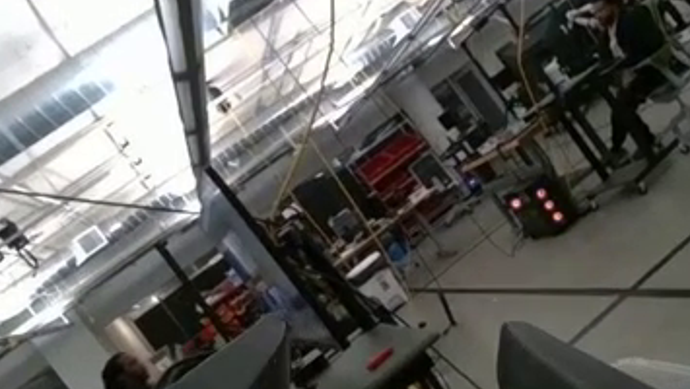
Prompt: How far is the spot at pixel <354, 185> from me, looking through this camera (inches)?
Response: Looks like 203.4 inches.

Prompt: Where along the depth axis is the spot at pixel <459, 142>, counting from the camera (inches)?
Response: The spot at pixel <459, 142> sits about 202.8 inches away.

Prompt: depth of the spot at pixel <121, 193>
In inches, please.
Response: Somewhere near 192.7 inches.

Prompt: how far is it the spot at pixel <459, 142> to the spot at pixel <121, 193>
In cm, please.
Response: My estimate is 270.2 centimetres.

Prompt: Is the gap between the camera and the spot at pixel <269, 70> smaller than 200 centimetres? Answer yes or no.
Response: No.

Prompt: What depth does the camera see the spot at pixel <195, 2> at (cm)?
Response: About 251.7 centimetres from the camera.

